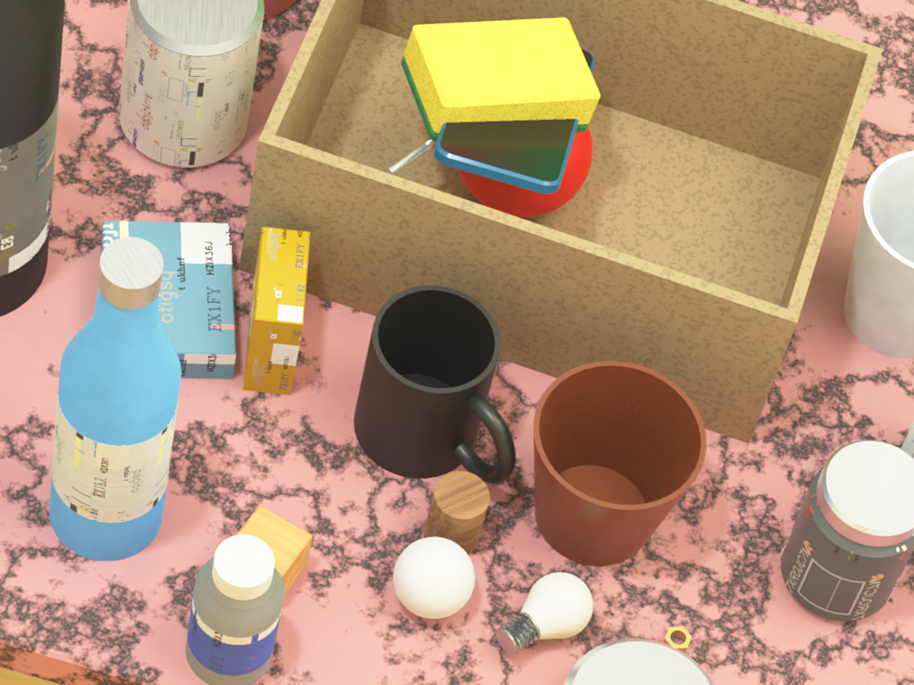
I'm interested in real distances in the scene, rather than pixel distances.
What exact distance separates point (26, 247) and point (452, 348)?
236mm

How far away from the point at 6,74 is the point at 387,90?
35.1 cm

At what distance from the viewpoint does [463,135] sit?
180.7 cm

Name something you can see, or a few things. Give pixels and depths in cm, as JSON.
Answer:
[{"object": "bulb", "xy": [548, 613], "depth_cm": 174.6}, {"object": "ball", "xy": [433, 578], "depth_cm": 173.5}]

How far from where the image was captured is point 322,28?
5.986 feet

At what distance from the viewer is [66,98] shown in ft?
6.313

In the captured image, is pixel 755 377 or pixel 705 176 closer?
pixel 755 377

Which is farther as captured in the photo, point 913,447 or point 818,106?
point 818,106

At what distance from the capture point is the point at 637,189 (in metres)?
1.942

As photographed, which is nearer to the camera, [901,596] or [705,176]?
[901,596]

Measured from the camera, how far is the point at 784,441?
1.862 meters

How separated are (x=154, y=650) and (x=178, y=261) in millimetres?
230

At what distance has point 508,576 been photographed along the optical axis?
1.789 metres

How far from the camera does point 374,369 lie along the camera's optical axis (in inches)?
69.40

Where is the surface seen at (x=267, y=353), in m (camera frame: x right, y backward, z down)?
(-0.101, -1.799, 0.006)

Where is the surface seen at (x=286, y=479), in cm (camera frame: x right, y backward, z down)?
(-9.2, -180.3, 7.3)

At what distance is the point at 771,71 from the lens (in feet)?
6.247

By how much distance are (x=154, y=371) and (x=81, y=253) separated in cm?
24.5
